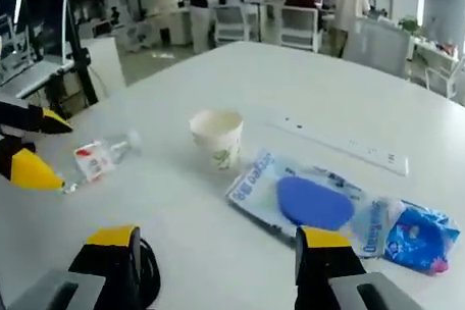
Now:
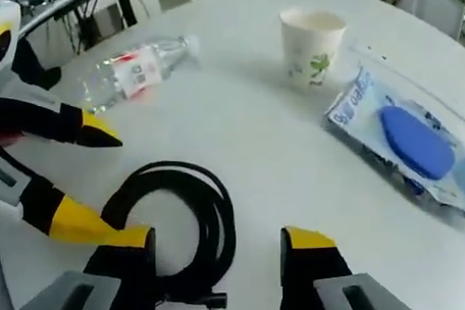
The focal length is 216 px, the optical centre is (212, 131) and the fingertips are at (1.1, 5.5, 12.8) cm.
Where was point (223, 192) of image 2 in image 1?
[148, 247]
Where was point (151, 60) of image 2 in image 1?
[104, 155]
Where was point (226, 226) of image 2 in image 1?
[154, 267]
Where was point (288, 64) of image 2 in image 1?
[200, 157]
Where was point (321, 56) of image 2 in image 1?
[221, 152]
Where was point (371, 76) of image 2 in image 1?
[272, 155]
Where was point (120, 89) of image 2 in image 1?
[83, 175]
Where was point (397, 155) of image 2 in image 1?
[288, 219]
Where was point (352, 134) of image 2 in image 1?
[246, 208]
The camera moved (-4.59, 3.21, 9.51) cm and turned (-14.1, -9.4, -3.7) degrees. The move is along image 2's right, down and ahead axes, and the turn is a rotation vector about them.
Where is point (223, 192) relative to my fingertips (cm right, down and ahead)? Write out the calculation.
Match in image 1: (148, 247)
Lens distortion: too large to triangulate
Depth ≈ 14.6 cm
Right of the camera = (x − centre x) × depth ÷ focal length = (223 − 212) × 14.6 ÷ 216 = 0.7 cm
Down from the camera = (y − centre y) × depth ÷ focal length = (192 − 131) × 14.6 ÷ 216 = 4.1 cm
From the fingertips = (right, down, depth) − fingertips = (0.7, 4.1, 14.6) − (1.1, 5.5, 12.8) = (-0.4, -1.4, 1.8) cm
Between the fingers? no
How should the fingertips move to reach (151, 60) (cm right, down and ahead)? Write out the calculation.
Match in image 1: (104, 155)
Lens distortion: too large to triangulate
Depth ≈ 23.5 cm
Right of the camera ≈ -7.1 cm
Down from the camera ≈ -8.3 cm
From the fingertips = (right, down, depth) − fingertips = (-7.1, -8.3, 23.5) − (1.1, 5.5, 12.8) = (-8.2, -13.8, 10.7) cm
Between the fingers? no
